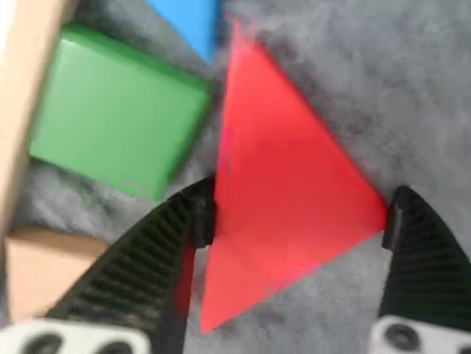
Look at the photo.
Prompt: To grasp the green square, what opening width is needed in cm?
Response: 3.6 cm

